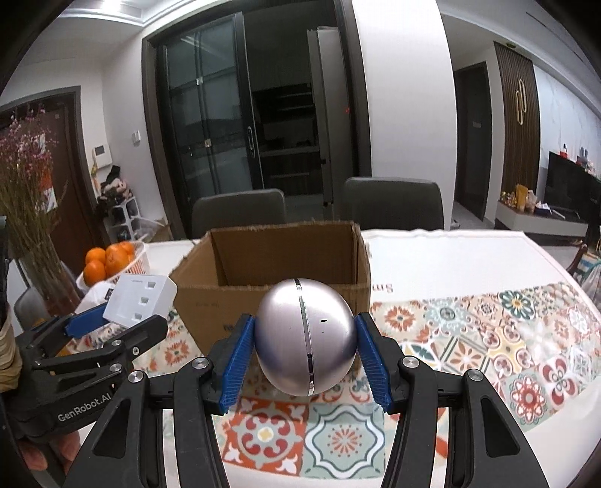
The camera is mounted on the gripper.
Guess how far the point at (170, 136) is from the lens. Report lengths in inches. 53.6
Can you estimate how far the patterned mat at pixel (488, 338) is from the hub at pixel (141, 302) in inches? 17.6
From where this photo was taken, how far away is the patterned mat at pixel (488, 338) in inches? 10.6
